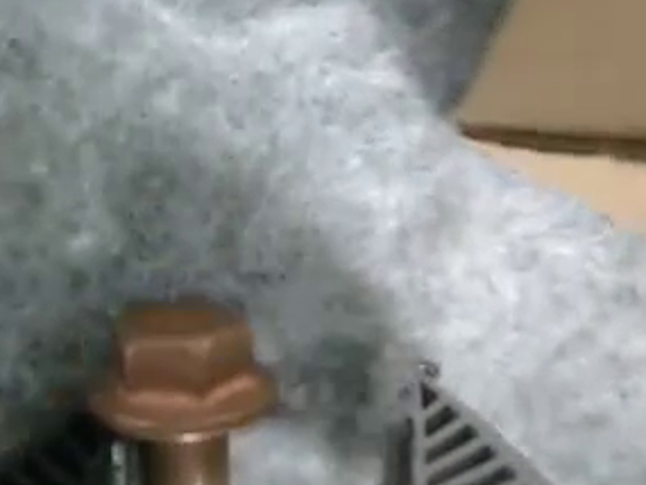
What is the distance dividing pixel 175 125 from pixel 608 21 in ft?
0.166

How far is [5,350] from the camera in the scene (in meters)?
0.127

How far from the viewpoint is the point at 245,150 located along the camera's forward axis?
5.12 inches

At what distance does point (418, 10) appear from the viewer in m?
0.133

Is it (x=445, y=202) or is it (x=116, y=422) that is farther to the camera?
(x=445, y=202)

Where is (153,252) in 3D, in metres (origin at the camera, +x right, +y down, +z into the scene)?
(-0.022, 0.001, 0.129)

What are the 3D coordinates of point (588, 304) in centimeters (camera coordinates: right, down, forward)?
(3.5, 0.8, 14.4)

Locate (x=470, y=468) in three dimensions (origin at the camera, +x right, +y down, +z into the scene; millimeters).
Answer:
(15, 24, 110)

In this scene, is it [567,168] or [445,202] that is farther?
[445,202]

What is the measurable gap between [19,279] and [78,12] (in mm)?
34

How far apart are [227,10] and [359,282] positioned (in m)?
0.039

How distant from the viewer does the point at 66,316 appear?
128mm

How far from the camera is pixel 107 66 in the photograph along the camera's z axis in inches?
4.89

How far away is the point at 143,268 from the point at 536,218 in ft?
0.171

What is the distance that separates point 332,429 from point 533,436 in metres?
0.028

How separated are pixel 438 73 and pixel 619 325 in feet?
0.141

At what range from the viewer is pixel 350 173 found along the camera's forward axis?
0.439 ft

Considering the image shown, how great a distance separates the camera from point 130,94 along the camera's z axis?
125 mm

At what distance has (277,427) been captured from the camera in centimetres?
13.7

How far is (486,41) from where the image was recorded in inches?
5.34
